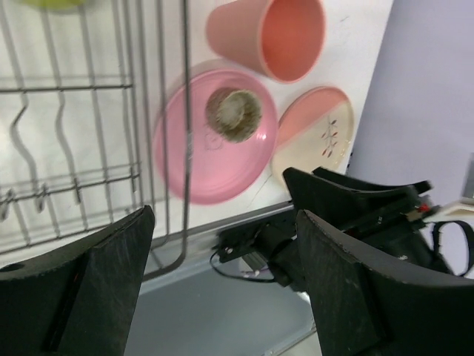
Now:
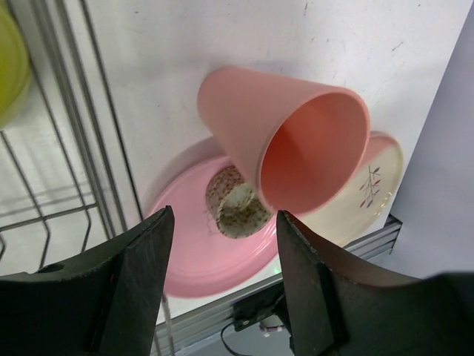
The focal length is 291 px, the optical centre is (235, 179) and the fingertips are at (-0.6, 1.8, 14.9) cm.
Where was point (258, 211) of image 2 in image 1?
[246, 126]
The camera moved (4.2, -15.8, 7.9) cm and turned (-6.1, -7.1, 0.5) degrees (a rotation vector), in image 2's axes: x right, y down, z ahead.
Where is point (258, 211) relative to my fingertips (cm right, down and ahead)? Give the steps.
Same point in image 1: (246, 126)
Lens distortion: small
Corrected for the turn = (246, 126) rotated by (6.1, 7.1, -0.5) degrees = (283, 92)
Disparity in y = 92 - 211 = -119 px
Pixels from centre = 92 - 179 = -87 px
Depth = (focal length · move down - pixels from centre · move ahead) / disparity = (291 · (-15.8) - (-87) · 7.9) / (-119) = (-4597.8 - (-687.3)) / (-119) = -3910.5 / (-119) = 32.9 cm
Right of the camera = (x - centre x) · depth / focal length = (258 - 235) · 32.9 / 291 = 2.6 cm
Down from the camera = (y - centre y) · depth / focal length = (211 - 179) · 32.9 / 291 = 3.6 cm
Offset = (right, down, depth) - fingertips = (2.6, 3.6, 32.9) - (-0.6, 1.8, 14.9) = (3.2, 1.8, 18.0) cm
Would closing now pinch that exact spot? no
